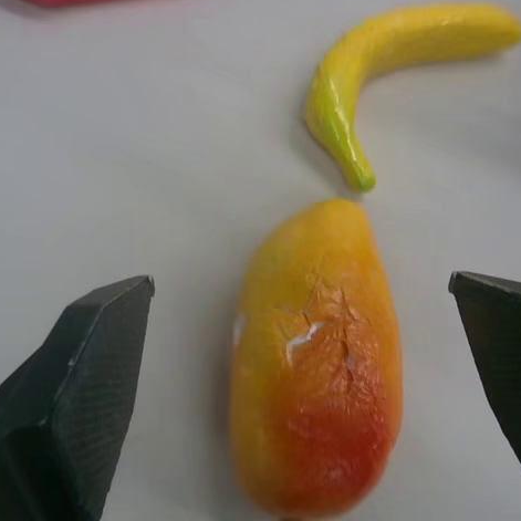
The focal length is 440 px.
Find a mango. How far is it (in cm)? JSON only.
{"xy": [315, 394], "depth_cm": 10.9}
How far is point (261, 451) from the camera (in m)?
0.109
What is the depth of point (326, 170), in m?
0.199
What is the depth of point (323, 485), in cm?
10.5
